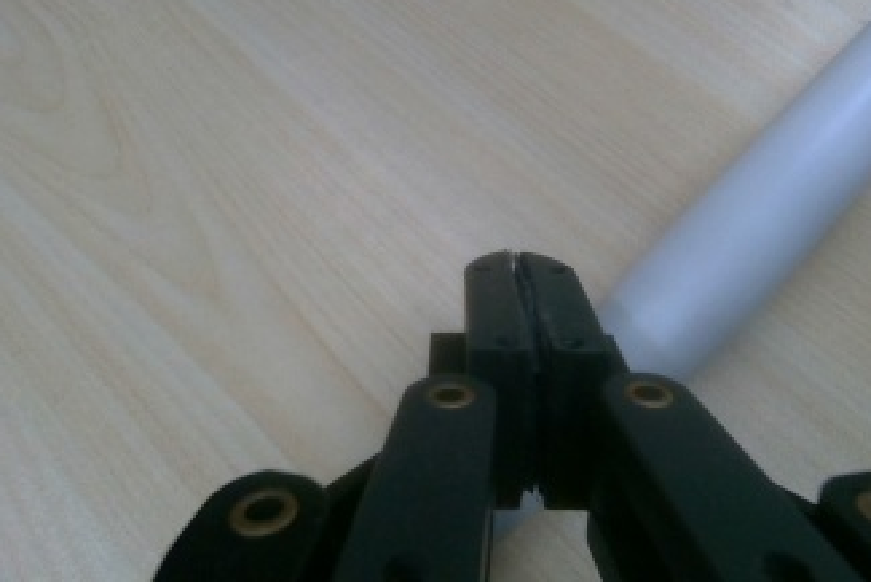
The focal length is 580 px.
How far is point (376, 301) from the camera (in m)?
0.133
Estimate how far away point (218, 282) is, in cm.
13.5
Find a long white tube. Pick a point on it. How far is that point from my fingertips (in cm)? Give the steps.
Where the fingertips would meet: pixel (506, 293), depth ≈ 11.2 cm
Long white tube: pixel (738, 240), depth ≈ 11.9 cm
Forward = object depth − fingertip depth = 11.9 − 11.2 = 0.7 cm
Right of the fingertips ≈ 4.8 cm
Down from the fingertips ≈ -1.1 cm
Total distance = √(forward² + right² + down²) = √(0.7² + 4.8² + (-1.1)²) = 5.0 cm
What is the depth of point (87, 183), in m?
0.146
